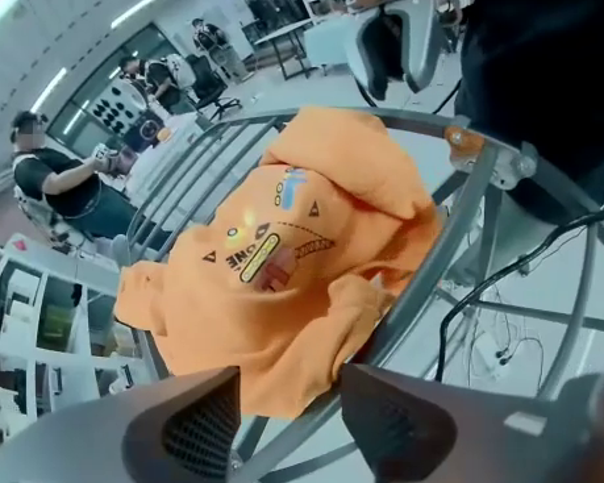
Q1. What's the camera's distance to the surface at (117, 341) (inches)?
A1. 43.5 inches.

Q2. Judging from the image, how far is the surface at (317, 179) from the surface at (304, 88) (inches)?
A2. They're about 116.3 inches apart.

Q3. Let me know the depth of the surface at (250, 207). [inches]
A3. It's roughly 8.8 inches from the lens.

Q4. Is the surface at (317, 179) farther from the camera than the surface at (308, 427), or is it the other way around?
A4. That's the surface at (317, 179).

